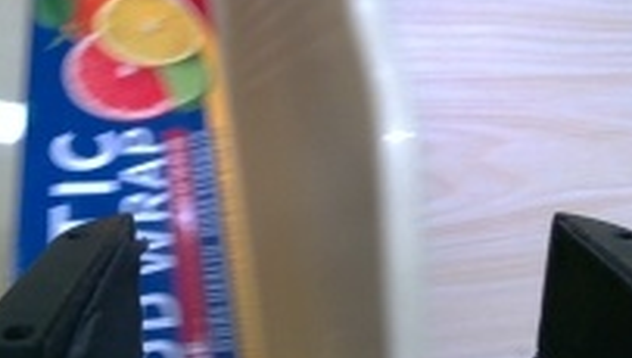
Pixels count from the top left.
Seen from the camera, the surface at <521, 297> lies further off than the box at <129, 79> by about 0.175 metres.
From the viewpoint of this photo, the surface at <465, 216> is 0.341 metres away.
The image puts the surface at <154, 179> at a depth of 0.164 metres.
